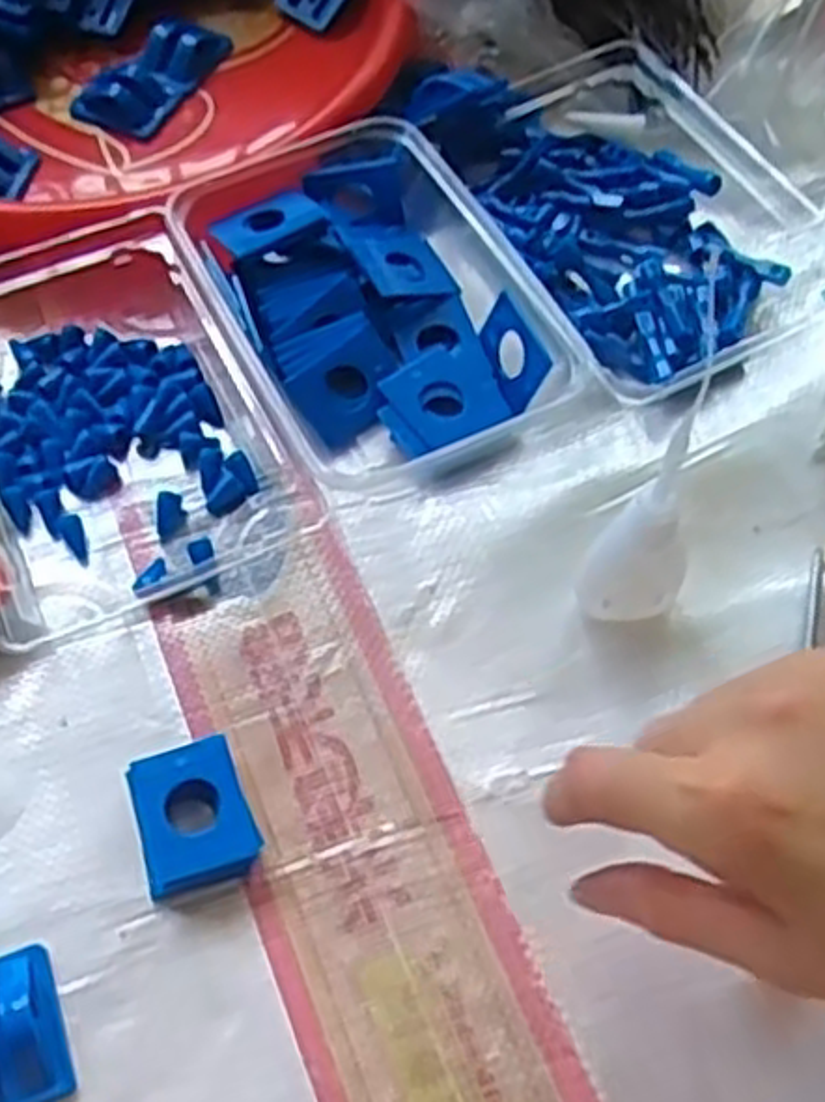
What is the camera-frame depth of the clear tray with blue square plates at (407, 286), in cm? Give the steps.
Edges: (283, 151), (475, 462)
Real size parallel to the image plane ≈ 14.5 cm
Size in the image = √((475 - 283)² + (462 - 151)²) = 365 px
Focal length ≈ 1160 px
Depth = focal length · real size / size in the image = 1160 · 14.5 / 365 = 46.1 cm
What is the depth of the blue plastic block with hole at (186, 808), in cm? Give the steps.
Edges: (170, 749), (212, 885)
Real size parallel to the image plane ≈ 4.5 cm
Size in the image = √((212 - 170)² + (885 - 749)²) = 142 px
Depth = focal length · real size / size in the image = 1160 · 4.5 / 142 = 36.8 cm
